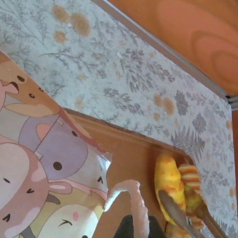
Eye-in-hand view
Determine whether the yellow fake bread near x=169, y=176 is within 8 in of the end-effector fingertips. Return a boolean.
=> false
